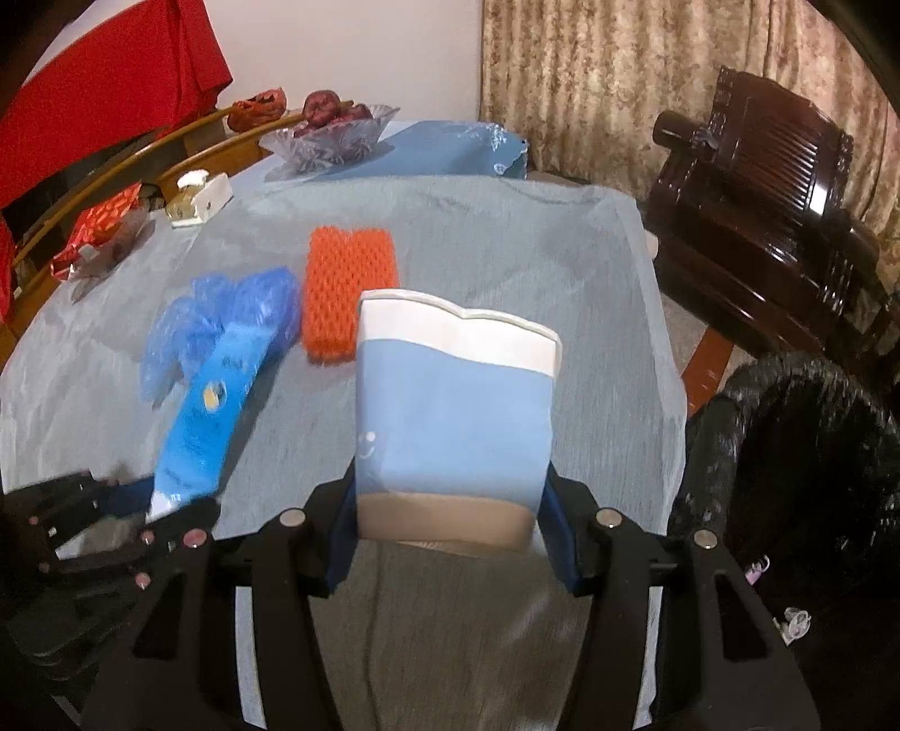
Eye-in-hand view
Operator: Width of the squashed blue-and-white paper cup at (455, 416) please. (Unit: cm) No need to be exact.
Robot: 6 cm.
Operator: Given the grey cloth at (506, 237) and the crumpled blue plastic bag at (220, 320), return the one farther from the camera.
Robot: The grey cloth.
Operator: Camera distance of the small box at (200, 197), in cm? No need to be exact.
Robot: 39 cm.
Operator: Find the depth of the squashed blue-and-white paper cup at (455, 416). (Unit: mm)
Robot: 93 mm.
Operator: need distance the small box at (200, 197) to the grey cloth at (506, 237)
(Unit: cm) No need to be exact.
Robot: 49 cm.
